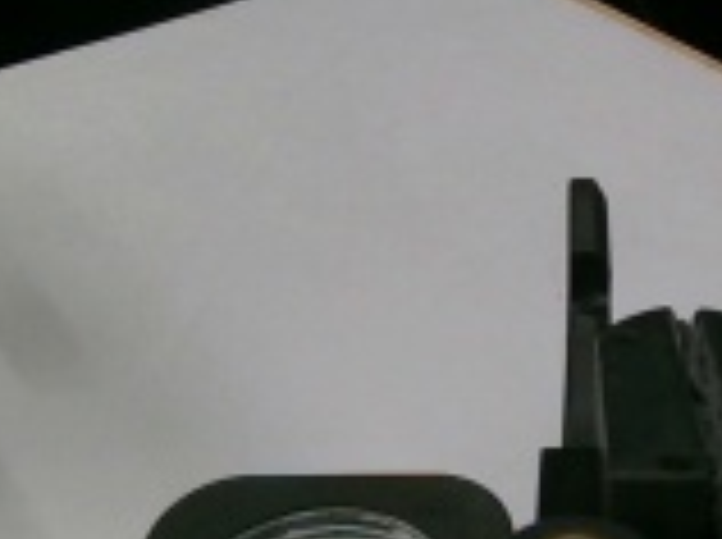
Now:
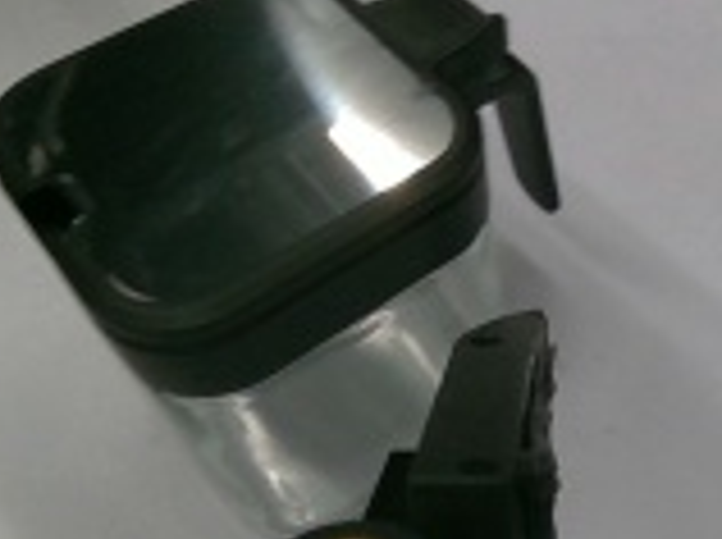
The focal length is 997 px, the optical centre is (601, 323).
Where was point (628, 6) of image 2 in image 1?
hidden
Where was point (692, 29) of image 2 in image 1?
hidden
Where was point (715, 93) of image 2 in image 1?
out of view
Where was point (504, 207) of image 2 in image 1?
out of view
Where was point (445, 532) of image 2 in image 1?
on the gripper
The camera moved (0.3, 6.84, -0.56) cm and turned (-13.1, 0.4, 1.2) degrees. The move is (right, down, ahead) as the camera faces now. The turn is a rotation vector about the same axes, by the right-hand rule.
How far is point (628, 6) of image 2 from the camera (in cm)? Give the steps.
Match in image 1: hidden, so can't triangulate
Estimated depth ≈ 33.1 cm
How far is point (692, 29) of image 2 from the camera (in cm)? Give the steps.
Match in image 1: hidden, so can't triangulate
Estimated depth ≈ 32.5 cm
